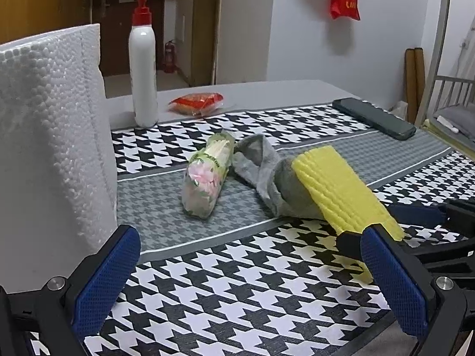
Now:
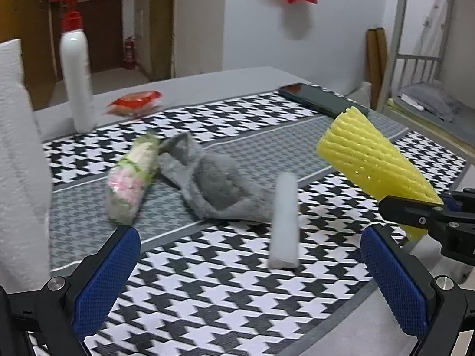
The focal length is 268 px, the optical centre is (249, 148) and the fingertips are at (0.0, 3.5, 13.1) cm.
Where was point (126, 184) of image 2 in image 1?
[208, 177]
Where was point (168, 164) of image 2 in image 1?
[242, 163]
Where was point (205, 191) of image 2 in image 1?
[285, 191]
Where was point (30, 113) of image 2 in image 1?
[105, 99]
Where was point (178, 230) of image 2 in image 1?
[255, 225]
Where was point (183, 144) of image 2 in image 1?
[257, 145]
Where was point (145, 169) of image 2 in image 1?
[223, 166]
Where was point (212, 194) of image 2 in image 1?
[291, 194]
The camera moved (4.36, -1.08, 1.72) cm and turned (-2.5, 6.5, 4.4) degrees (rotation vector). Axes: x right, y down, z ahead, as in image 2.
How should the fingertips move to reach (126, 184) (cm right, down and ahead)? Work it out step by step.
Same point in image 1: (208, 177)
Lens distortion: too large to triangulate
Depth ≈ 20.6 cm
Right of the camera ≈ -10.3 cm
Down from the camera ≈ 3.0 cm
From the fingertips = (right, down, depth) - fingertips = (-10.3, 3.0, 20.6) - (0.0, 3.5, 13.1) = (-10.3, -0.5, 7.5) cm
Between the fingers? no
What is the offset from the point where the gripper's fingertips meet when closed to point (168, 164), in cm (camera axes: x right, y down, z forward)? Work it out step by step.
Same point in image 1: (242, 163)
Lens distortion: too large to triangulate
Depth ≈ 26.4 cm
Right of the camera ≈ -8.3 cm
Down from the camera ≈ 1.7 cm
From the fingertips = (right, down, depth) - fingertips = (-8.3, 1.7, 26.4) - (0.0, 3.5, 13.1) = (-8.3, -1.8, 13.3) cm
Between the fingers? no
